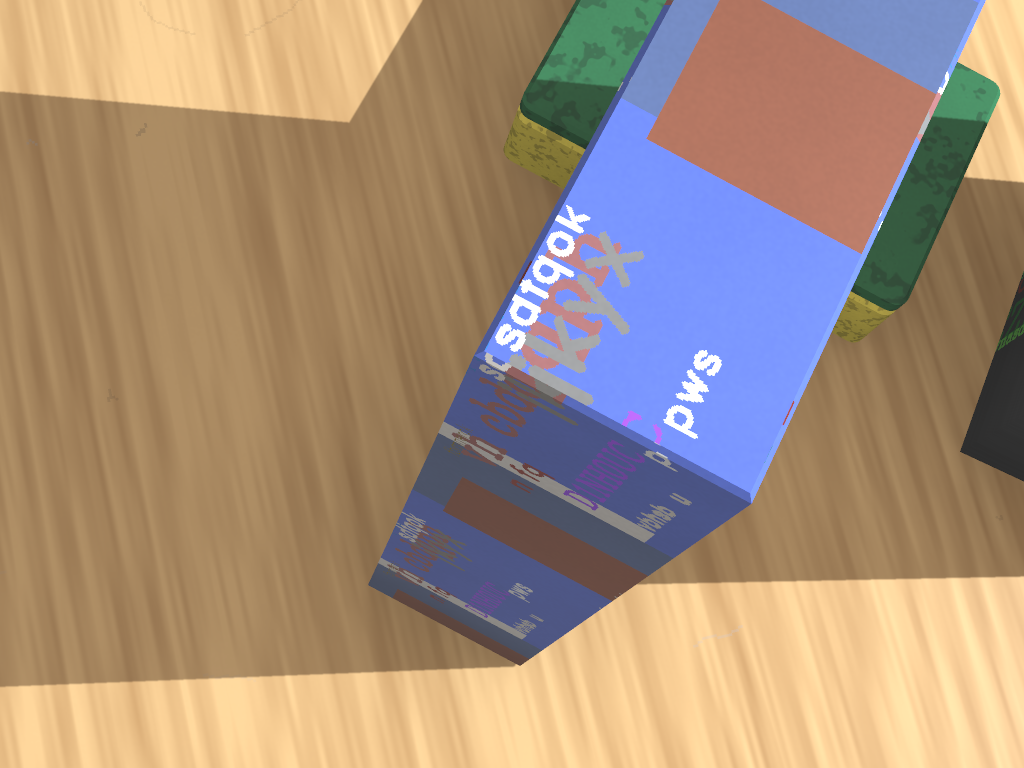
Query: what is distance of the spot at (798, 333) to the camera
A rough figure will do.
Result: 20 cm
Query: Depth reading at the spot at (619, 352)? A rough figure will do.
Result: 20 cm
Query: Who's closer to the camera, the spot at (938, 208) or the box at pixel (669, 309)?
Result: the box at pixel (669, 309)
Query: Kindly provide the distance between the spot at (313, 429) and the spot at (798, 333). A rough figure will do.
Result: 18 cm
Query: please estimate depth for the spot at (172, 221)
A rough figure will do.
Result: 37 cm
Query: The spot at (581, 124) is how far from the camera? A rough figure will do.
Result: 36 cm
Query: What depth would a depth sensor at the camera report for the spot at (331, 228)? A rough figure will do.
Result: 38 cm
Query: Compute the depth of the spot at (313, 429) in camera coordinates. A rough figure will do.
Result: 36 cm
